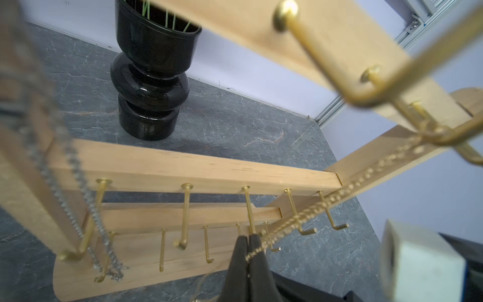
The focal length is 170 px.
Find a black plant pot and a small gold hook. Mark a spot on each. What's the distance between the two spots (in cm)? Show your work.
Black plant pot: pixel (150, 66), depth ≈ 20.0 cm
Small gold hook: pixel (98, 279), depth ≈ 17.3 cm
Offset in the image plane ≈ 21.9 cm
Depth offset = 20.0 − 17.3 = 2.7 cm
Total distance = √(offset in the image plane² + depth offset²) = √(21.9² + 2.7²) = 22.1 cm
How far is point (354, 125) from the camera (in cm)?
61.9
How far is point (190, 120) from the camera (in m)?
0.368
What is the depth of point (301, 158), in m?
0.493
